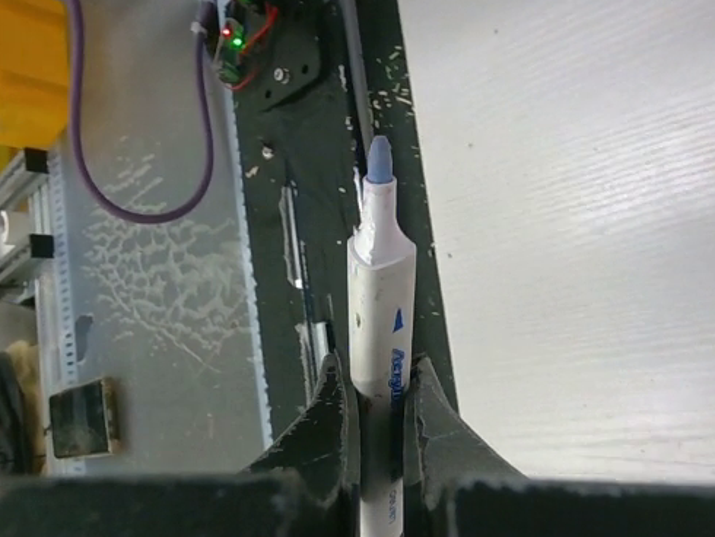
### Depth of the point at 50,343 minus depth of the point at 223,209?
The gap is 10.0 inches.

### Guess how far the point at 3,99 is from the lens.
I'd estimate 24.4 inches.

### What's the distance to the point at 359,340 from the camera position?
4.2 inches.

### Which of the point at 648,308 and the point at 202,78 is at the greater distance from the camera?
It would be the point at 202,78.

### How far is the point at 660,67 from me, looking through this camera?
9.4 inches, roughly.

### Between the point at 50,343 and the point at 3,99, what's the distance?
Approximately 11.1 inches.

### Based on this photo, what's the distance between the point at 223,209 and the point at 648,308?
Looks like 12.9 inches.

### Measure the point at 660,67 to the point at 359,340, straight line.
approx 8.2 inches

